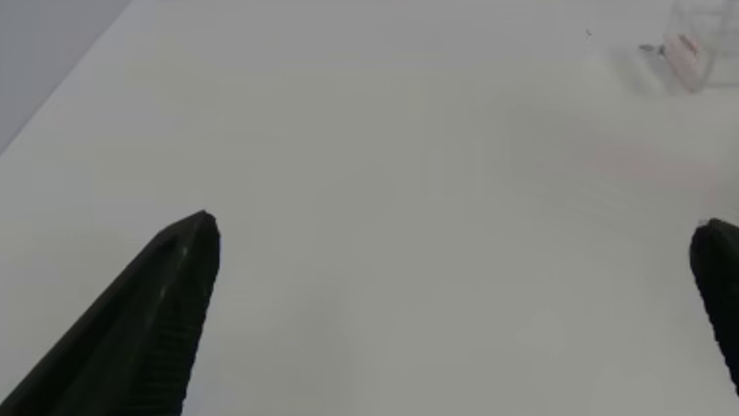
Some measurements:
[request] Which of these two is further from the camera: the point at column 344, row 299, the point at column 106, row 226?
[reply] the point at column 106, row 226
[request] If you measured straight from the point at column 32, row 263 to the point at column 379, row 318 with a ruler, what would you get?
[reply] about 19.4 centimetres
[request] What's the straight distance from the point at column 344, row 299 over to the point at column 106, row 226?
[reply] about 15.2 centimetres
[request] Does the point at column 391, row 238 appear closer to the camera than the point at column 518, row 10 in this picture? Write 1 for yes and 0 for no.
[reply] 1
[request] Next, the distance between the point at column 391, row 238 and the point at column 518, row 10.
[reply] about 31.5 centimetres
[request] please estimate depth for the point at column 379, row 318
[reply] about 30.6 centimetres
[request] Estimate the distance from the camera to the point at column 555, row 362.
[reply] about 28.2 centimetres
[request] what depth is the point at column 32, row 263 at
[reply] about 34.9 centimetres
